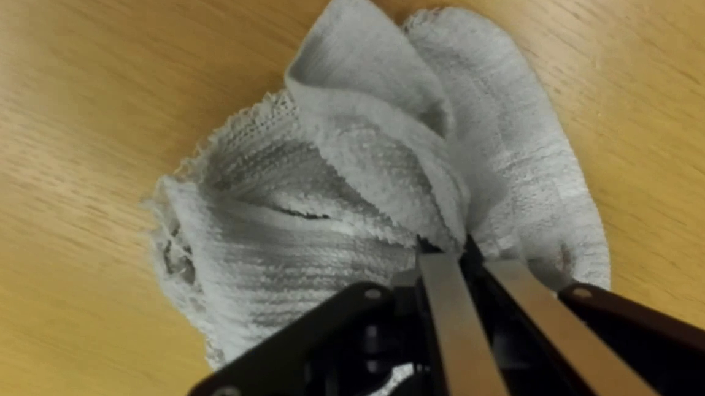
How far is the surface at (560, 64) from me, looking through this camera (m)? 0.17 m.
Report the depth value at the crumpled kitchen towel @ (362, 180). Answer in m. 0.16 m.
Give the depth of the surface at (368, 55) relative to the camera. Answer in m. 0.16 m.
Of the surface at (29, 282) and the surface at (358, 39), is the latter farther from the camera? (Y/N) N.
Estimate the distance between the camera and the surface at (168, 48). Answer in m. 0.18 m.
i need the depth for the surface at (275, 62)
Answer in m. 0.18 m.
